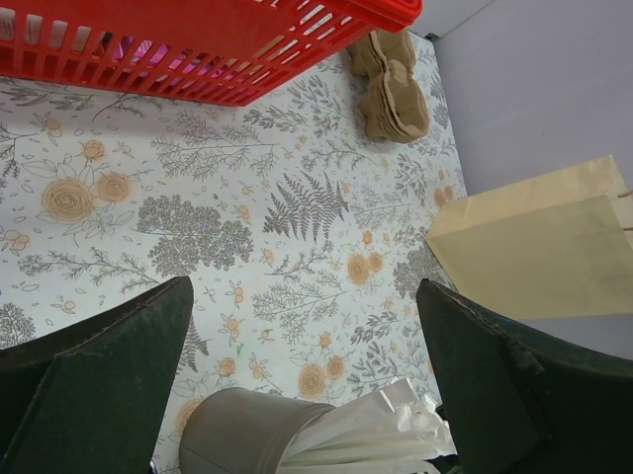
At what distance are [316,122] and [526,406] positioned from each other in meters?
0.53

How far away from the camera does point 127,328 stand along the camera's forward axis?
9.6 centimetres

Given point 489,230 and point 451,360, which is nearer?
point 451,360

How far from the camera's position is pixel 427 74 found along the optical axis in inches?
31.85

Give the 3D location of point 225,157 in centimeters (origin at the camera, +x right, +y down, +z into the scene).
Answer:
(-9.8, -9.8, 45.5)

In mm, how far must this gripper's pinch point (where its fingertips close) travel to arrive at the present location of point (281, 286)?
323

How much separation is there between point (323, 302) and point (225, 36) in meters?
0.33

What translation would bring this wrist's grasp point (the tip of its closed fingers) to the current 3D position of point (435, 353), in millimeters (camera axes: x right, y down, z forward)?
(44, 20, -19)

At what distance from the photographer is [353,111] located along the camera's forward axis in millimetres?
626

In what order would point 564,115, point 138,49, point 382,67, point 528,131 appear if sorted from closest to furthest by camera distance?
point 138,49
point 382,67
point 564,115
point 528,131

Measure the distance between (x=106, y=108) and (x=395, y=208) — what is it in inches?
17.31

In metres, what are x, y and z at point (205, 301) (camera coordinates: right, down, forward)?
(-0.108, 0.064, 0.405)

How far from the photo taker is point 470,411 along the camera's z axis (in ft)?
0.34

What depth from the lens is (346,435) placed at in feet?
0.84

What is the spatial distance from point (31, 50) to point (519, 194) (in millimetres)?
630

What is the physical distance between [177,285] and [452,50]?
92.9 cm

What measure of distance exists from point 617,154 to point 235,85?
65.1 cm

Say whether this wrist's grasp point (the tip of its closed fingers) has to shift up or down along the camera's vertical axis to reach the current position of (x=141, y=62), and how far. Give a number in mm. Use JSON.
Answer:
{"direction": "up", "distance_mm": 172}

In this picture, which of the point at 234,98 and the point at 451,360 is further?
the point at 234,98

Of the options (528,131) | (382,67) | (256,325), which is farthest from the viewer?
(528,131)

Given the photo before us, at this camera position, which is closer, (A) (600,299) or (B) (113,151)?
(B) (113,151)

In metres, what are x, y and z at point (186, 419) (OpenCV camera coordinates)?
(-0.118, 0.172, 0.370)

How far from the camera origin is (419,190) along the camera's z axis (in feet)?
2.30

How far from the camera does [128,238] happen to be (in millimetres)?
369

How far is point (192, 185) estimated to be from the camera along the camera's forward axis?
16.60 inches

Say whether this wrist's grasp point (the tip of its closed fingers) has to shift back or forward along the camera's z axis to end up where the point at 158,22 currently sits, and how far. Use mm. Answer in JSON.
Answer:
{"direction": "forward", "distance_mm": 133}

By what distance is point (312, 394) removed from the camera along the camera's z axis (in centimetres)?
46.6
